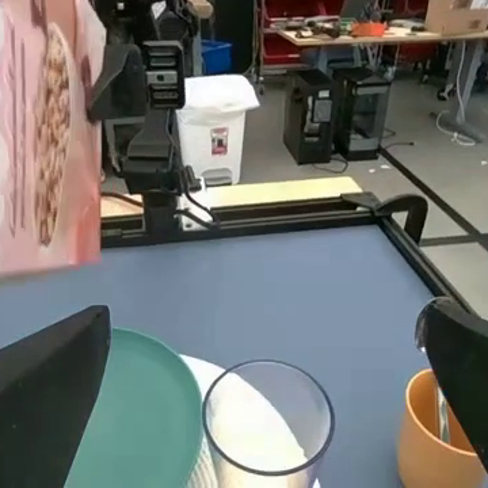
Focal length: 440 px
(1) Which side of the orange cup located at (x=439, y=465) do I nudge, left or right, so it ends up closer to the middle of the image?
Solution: Right.
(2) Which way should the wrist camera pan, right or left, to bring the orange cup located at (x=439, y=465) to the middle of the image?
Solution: Right.
